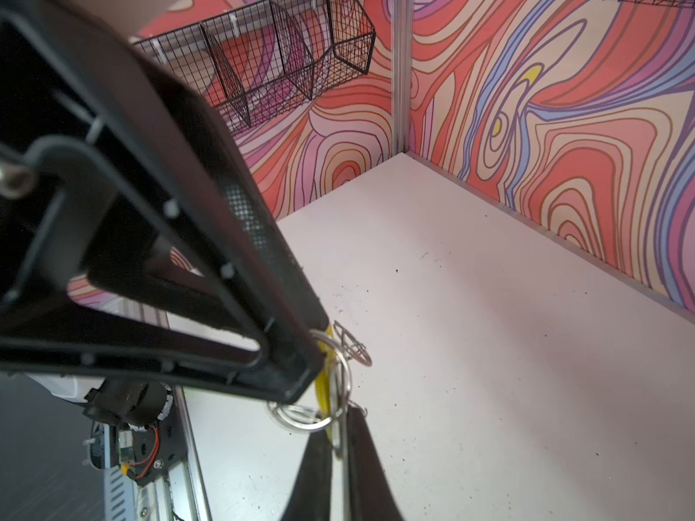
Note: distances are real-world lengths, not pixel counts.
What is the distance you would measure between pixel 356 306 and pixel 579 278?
1.283 feet

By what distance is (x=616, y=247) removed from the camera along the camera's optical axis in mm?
538

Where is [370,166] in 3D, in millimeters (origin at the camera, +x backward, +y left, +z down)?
(-875, -66, -261)

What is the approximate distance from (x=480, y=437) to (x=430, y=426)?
63 millimetres

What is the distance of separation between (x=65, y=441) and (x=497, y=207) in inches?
35.46

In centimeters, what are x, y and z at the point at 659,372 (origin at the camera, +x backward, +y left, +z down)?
(-42.5, -42.9, 14.4)

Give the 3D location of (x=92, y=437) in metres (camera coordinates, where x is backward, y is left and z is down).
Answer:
(-0.443, 0.406, 0.264)

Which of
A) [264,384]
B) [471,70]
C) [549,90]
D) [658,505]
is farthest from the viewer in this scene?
[471,70]

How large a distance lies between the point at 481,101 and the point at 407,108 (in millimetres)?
226

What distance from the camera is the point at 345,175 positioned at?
84.2 centimetres

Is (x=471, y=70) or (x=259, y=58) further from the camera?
(x=471, y=70)

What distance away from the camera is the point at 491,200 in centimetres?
69.1

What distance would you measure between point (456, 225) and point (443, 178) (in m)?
0.165

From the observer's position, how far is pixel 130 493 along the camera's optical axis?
393 millimetres

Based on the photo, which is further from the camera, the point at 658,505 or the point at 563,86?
the point at 563,86

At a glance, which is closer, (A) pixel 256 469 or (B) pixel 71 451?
(A) pixel 256 469

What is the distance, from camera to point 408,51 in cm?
71.0

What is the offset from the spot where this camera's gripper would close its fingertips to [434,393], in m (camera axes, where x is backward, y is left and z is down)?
(-0.342, -0.132, 0.133)

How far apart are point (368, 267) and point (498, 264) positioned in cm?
24.6

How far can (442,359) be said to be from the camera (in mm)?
467

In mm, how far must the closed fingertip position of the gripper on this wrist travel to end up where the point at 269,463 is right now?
392

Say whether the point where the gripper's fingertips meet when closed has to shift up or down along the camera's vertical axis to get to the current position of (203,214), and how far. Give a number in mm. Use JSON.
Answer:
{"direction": "up", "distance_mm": 59}

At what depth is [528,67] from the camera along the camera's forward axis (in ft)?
1.728

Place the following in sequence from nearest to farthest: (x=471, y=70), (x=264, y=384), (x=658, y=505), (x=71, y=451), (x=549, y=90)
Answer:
(x=264, y=384) → (x=658, y=505) → (x=71, y=451) → (x=549, y=90) → (x=471, y=70)

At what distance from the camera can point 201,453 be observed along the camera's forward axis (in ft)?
1.378

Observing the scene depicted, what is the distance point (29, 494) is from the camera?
1.314 feet

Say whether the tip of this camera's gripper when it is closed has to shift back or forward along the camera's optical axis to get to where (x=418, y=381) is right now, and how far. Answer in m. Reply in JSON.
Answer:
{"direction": "forward", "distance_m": 0.357}
